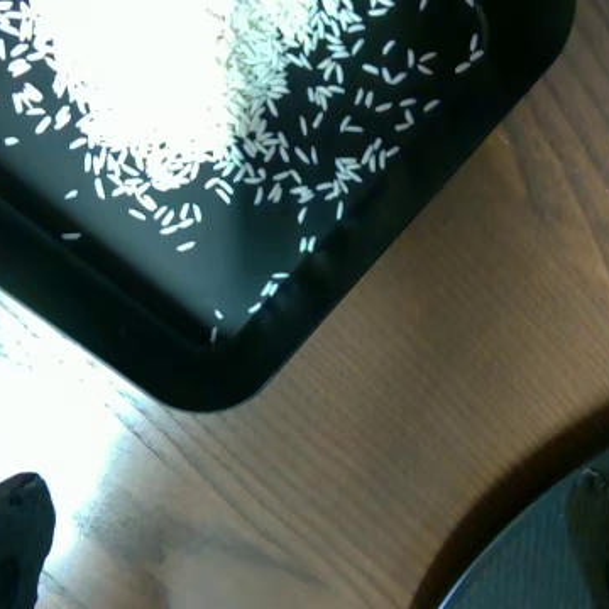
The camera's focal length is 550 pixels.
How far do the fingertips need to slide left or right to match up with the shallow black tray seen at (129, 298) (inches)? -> Roughly 2.6in to the left for the shallow black tray seen at (129, 298).
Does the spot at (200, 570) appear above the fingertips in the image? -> No.
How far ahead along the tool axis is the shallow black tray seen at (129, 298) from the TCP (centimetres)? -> About 11.3cm, forward only.
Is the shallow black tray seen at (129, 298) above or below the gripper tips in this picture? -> In the picture, the shallow black tray seen at (129, 298) is above the gripper tips.
